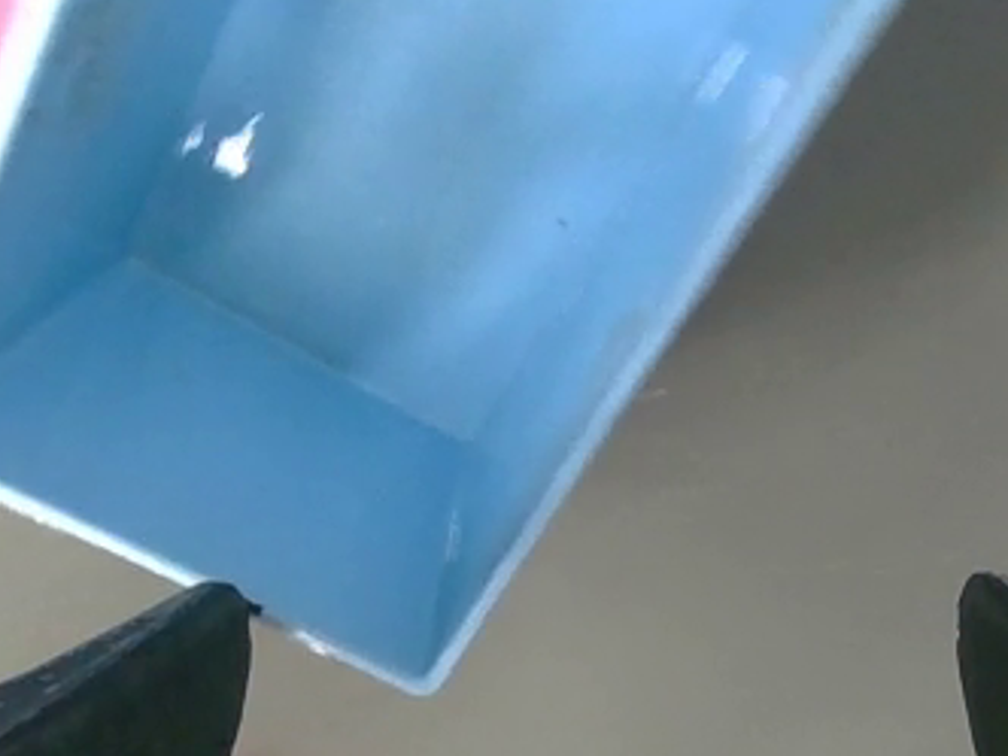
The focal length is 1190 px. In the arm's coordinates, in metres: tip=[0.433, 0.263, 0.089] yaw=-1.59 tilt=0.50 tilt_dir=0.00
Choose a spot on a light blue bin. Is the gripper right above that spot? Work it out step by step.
Light blue bin: pixel (466, 4)
Spot straight below the gripper: (608, 409)
Error right in the image ≈ -0.022 m
Error up in the image ≈ 0.068 m
Image right, in the arm's axes = (cos(yaw), sin(yaw)) = (cos(-1.59), sin(-1.59)) = (-0.019, -1.000)
Image up, in the arm's axes = (-sin(yaw), cos(yaw)) = (1.000, -0.019)
Move = error right · image right + error up · image up = -0.022 · (-0.019, -1.000) + 0.068 · (1.000, -0.019) = (0.068, 0.021) m
Goal = tip + move = (0.433, 0.263) + (0.068, 0.021) = (0.501, 0.284) m
Length of the move = √(0.068² + 0.021²) = 0.071 m
Lined up (within 0.02 m)? 0.071 ≥ 0.02, so no
